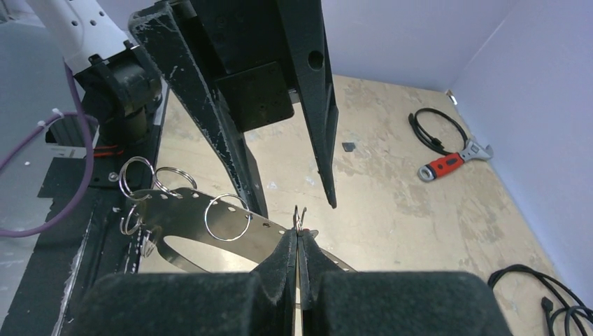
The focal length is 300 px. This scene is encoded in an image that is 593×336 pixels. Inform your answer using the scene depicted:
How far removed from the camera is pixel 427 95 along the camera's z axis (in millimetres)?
817

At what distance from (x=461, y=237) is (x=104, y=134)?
0.611 metres

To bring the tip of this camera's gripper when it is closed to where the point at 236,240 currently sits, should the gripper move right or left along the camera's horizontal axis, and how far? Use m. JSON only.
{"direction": "left", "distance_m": 0.036}

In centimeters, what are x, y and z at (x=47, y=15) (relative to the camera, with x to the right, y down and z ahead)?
(-27.5, -16.9, 32.4)

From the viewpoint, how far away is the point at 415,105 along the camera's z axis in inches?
30.29

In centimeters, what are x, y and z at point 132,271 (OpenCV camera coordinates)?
(-20.8, 12.1, 36.8)

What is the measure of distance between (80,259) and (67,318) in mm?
416

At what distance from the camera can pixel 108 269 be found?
1.185ft

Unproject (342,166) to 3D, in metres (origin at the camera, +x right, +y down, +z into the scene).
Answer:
(0.075, -0.011, 0.572)

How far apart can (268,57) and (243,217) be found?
0.089 m

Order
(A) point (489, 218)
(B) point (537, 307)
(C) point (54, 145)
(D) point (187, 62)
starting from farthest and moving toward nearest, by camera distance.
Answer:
(A) point (489, 218) > (B) point (537, 307) > (C) point (54, 145) > (D) point (187, 62)

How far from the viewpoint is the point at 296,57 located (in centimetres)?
14.6

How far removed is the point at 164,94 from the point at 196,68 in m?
0.466

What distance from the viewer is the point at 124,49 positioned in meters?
0.367

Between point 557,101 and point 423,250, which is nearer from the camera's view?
point 423,250

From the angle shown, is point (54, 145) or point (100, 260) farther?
point (54, 145)

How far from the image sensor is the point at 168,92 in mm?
568

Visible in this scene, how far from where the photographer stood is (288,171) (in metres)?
0.530

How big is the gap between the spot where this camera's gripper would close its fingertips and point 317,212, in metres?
0.351

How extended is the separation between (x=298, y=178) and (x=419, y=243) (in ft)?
0.770

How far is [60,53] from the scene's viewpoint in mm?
542

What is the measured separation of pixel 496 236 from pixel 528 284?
0.092 metres

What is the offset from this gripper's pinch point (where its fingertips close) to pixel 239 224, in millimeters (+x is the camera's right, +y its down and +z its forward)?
(-33, 3, 21)

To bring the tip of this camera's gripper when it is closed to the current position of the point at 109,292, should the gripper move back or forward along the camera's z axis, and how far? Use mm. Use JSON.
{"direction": "back", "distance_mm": 116}

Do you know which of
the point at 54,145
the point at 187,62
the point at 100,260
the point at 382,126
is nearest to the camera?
the point at 187,62

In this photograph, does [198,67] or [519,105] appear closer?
[198,67]

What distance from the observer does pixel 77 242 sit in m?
0.367
